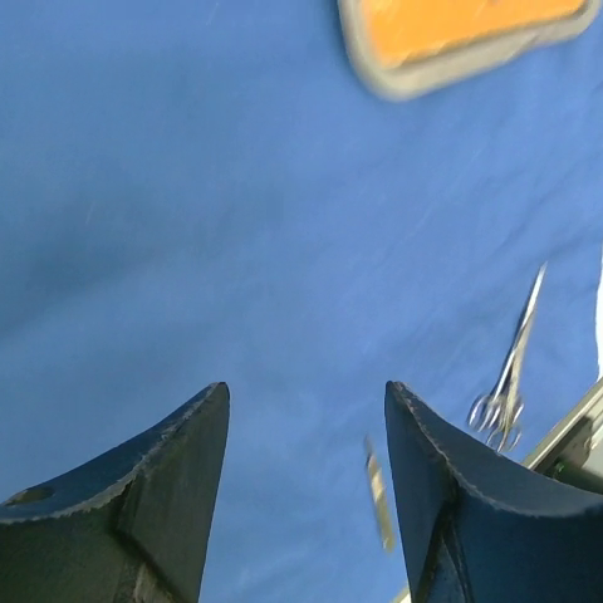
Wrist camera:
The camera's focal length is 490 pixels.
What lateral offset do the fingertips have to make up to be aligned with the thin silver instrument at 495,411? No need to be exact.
0.15 metres to the right
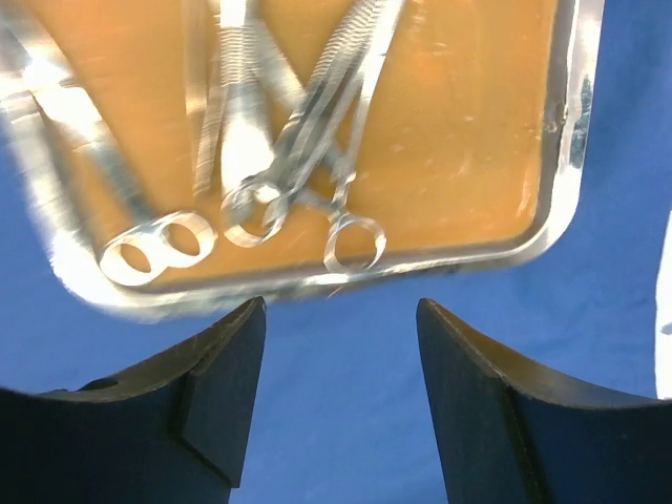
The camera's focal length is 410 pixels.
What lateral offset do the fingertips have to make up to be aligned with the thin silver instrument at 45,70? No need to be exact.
0.12 metres to the left
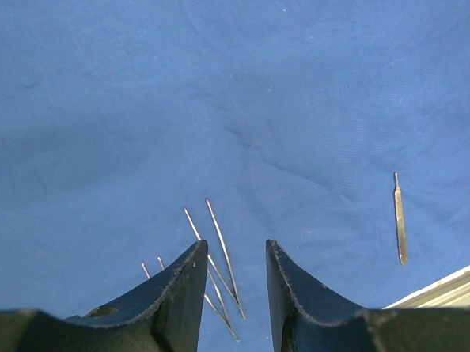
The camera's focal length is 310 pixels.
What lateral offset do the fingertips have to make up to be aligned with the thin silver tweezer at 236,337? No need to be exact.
0.01 metres to the left
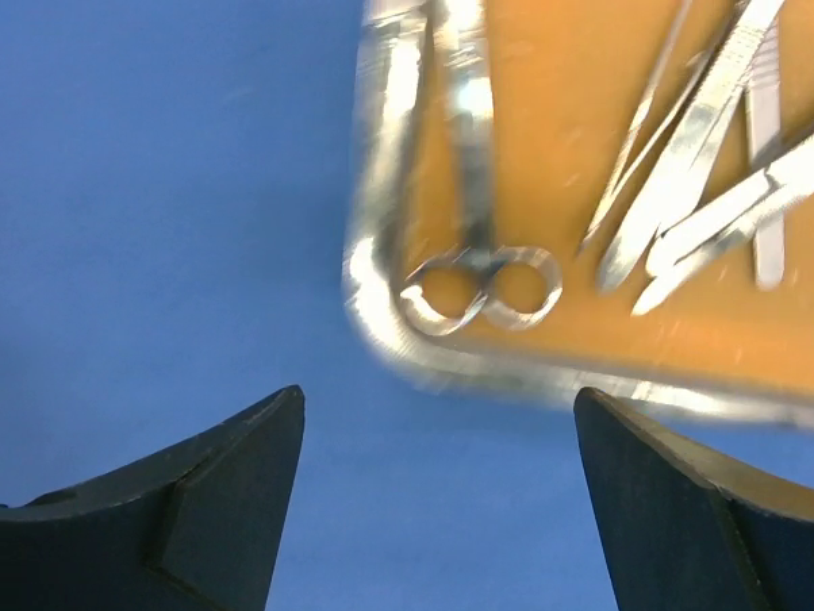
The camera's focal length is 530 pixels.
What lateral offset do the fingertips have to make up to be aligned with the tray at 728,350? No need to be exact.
0.11 metres to the right
